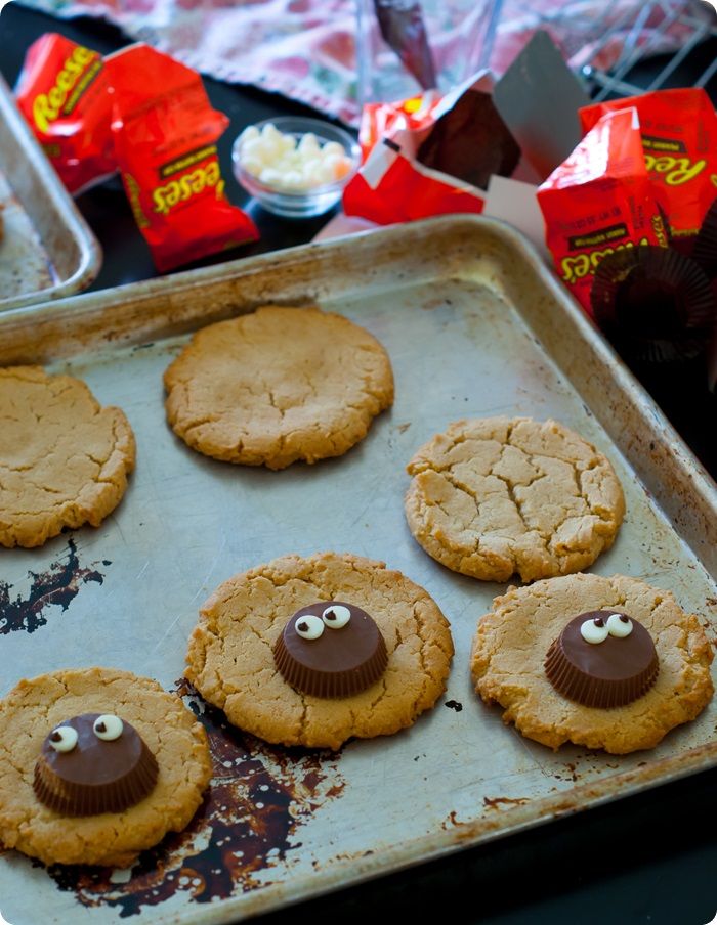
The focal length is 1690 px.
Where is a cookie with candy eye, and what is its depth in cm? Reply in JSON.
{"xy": [320, 651], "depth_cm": 66.5}
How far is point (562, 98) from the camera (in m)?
0.838
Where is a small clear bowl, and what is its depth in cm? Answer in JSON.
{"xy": [300, 196], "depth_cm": 87.3}
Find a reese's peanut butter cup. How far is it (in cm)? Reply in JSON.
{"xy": [93, 766], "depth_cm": 62.6}
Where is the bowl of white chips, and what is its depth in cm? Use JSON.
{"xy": [295, 164], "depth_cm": 88.5}
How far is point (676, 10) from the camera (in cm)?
100.8
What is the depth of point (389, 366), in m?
0.782
